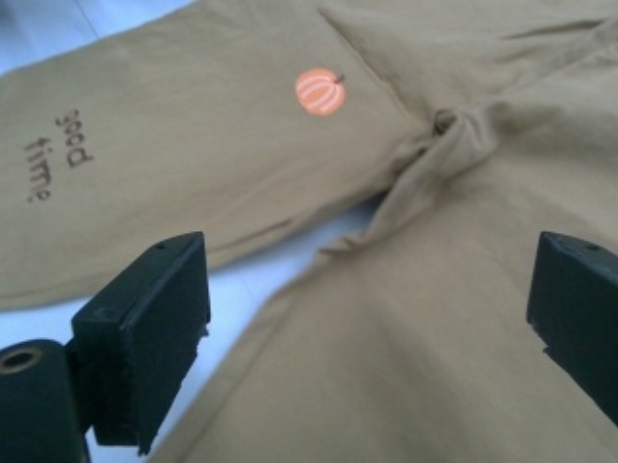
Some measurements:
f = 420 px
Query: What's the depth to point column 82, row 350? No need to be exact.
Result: 0.07 m.
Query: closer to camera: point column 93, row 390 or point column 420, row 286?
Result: Point column 93, row 390.
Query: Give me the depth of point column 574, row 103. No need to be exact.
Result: 0.17 m.
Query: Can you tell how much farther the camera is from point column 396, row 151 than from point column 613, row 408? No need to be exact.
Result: 0.11 m.
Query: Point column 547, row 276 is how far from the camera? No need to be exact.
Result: 0.09 m.
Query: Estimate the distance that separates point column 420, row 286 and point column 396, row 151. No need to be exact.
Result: 0.06 m.
